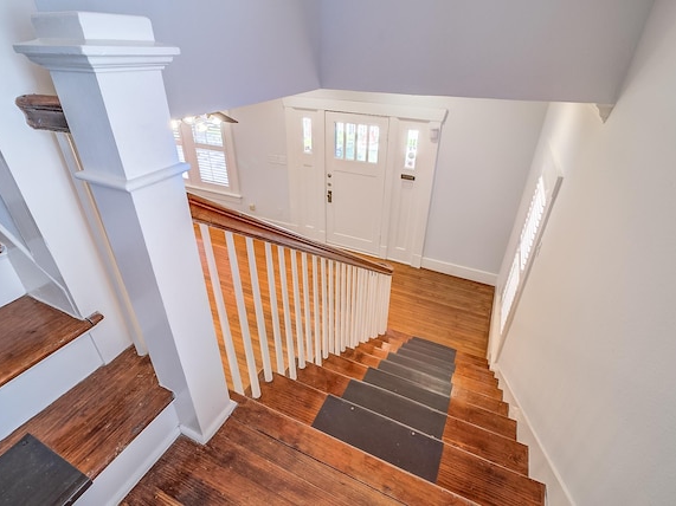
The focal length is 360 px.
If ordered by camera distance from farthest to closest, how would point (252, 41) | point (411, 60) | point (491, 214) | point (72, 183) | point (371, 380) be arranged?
1. point (491, 214)
2. point (371, 380)
3. point (411, 60)
4. point (252, 41)
5. point (72, 183)

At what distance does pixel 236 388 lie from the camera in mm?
1366

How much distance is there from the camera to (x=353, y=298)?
2.43 m

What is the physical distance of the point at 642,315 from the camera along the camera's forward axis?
42.4 inches

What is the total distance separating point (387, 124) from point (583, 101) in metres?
2.47

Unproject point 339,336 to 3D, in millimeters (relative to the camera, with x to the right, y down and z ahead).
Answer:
(7, 547, 2336)

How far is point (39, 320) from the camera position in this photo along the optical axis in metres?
0.99

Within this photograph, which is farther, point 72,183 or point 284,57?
point 284,57

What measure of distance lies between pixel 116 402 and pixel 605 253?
1742 millimetres

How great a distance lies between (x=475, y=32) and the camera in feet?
5.00

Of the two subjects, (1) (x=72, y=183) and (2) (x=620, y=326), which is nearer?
(1) (x=72, y=183)

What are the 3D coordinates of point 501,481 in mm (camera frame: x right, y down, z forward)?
(617, 867, 1358)

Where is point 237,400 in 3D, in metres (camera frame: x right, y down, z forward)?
(-0.38, 0.56, 1.34)

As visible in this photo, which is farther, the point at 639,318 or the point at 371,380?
the point at 371,380

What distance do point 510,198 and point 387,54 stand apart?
2.53 metres

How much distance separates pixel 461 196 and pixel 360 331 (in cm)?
201

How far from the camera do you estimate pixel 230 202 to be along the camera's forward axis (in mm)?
5282

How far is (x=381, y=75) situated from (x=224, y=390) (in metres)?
1.56

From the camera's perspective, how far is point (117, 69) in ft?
2.12

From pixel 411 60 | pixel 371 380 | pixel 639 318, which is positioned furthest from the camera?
pixel 371 380

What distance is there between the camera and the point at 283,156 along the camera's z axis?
456 cm

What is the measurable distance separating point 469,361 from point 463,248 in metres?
1.51

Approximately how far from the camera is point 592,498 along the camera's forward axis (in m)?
1.19
